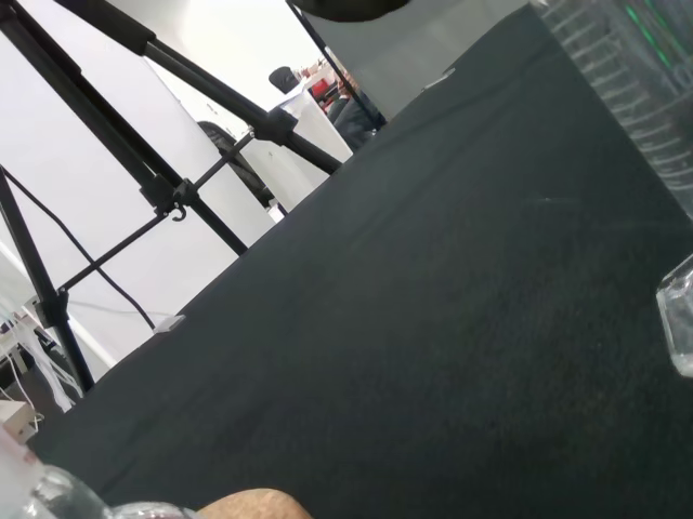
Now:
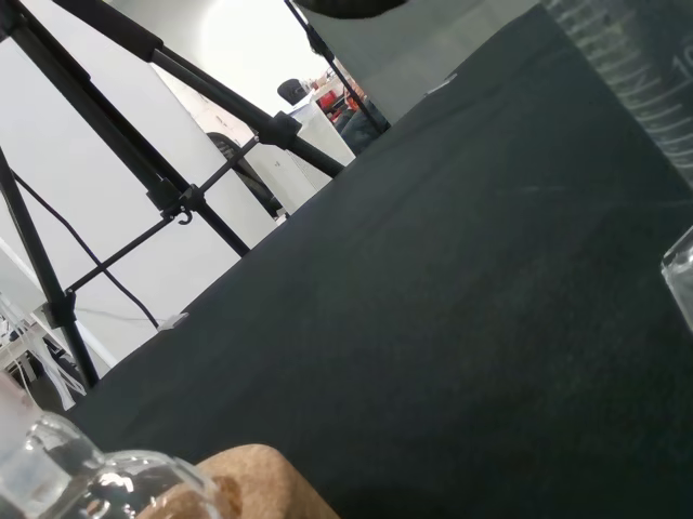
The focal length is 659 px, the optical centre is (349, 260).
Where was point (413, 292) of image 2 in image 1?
[422, 308]
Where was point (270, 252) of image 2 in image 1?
[267, 254]
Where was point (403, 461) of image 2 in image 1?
[423, 501]
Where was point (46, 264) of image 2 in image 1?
[37, 263]
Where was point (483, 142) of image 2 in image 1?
[488, 145]
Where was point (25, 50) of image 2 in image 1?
[14, 42]
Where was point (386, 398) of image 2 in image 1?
[400, 427]
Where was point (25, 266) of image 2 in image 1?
[16, 260]
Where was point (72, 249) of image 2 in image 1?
[64, 245]
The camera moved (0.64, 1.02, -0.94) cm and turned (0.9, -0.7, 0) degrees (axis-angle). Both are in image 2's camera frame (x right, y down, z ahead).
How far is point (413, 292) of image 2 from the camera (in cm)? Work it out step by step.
In image 1: (422, 308)
Lens distortion: small
With the camera's turn undone = (422, 308) rotated by (-0.9, 0.7, 0) degrees = (430, 318)
Parallax in y = 318 - 292 = 26 px
Pixels from centre = 318 - 260 = 58 px
Depth = (focal length * move down - pixels from centre * move ahead) / parallax = (659 * 1.02 - 58 * (-0.94)) / 26 = (672.18 - (-54.52)) / 26 = 726.7 / 26 = 28.0 cm
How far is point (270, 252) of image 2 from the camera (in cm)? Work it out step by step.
In image 1: (267, 254)
Lens distortion: small
With the camera's turn undone = (267, 254) rotated by (-0.9, 0.7, 0) degrees = (275, 264)
Parallax in y = 264 - 252 = 12 px
Pixels from centre = 264 - 260 = 4 px
Depth = (focal length * move down - pixels from centre * move ahead) / parallax = (659 * 1.02 - 4 * (-0.94)) / 12 = (672.18 - (-3.76)) / 12 = 675.94 / 12 = 56.3 cm
